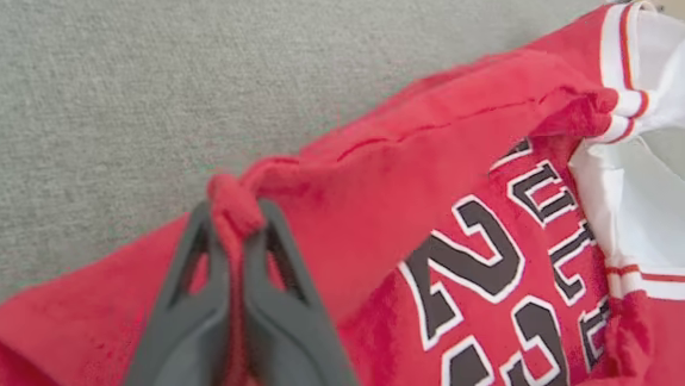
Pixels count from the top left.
Query: pixel (x=466, y=380) vs pixel (x=612, y=337), which is further away
Result: Pixel (x=612, y=337)
Query: Estimate the camera's range to pixel (x=330, y=24). Say it as you would aloud.
Result: Two hundred sixty-six millimetres
Query: What distance is pixel (x=651, y=212) from the camera at? Say it as you would aloud.
Result: Three hundred forty-one millimetres
Query: Which one is closer up, pixel (x=520, y=356) or pixel (x=662, y=313)?
Result: Pixel (x=520, y=356)
Query: What is the distance between the camera and pixel (x=562, y=340)? Say it as you would aloud.
Result: Two hundred fifty-eight millimetres
